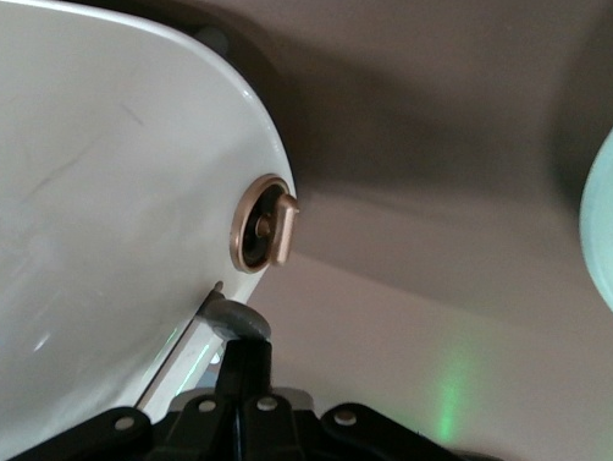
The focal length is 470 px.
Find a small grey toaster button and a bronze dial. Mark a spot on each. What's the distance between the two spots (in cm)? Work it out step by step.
Small grey toaster button: at (211, 39), depth ≈ 17.8 cm
Bronze dial: at (259, 225), depth ≈ 17.6 cm
Difference in the image plane ≈ 7.2 cm
Depth difference = 17.8 - 17.6 = 0.2 cm
Total distance = √(difference in the image plane² + depth difference²) = √(7.2² + 0.2²) = 7.2 cm
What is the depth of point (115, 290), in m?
0.132
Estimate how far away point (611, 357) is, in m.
0.215
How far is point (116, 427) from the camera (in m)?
0.100
